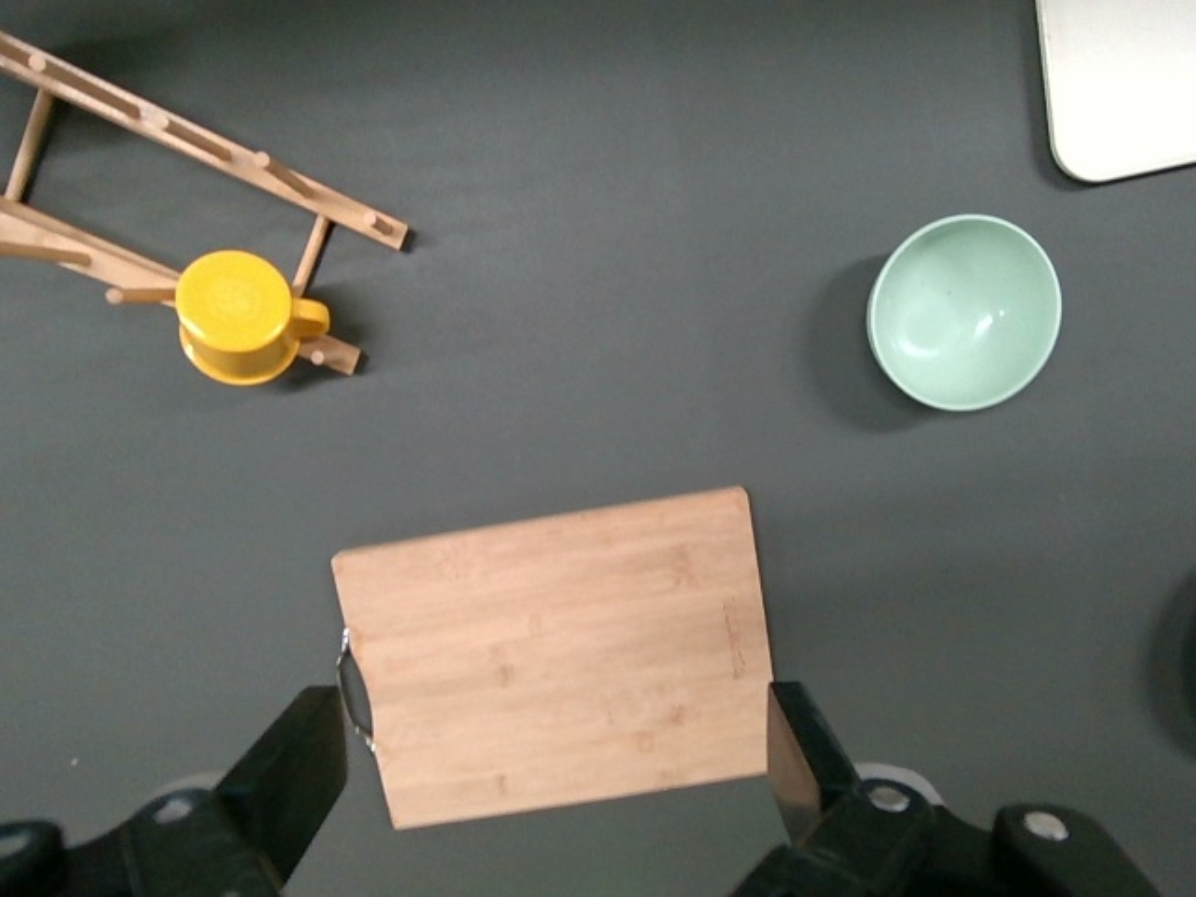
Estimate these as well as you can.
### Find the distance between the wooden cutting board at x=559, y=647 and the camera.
22.8 inches

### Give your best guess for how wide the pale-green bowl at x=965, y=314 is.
5.2 inches

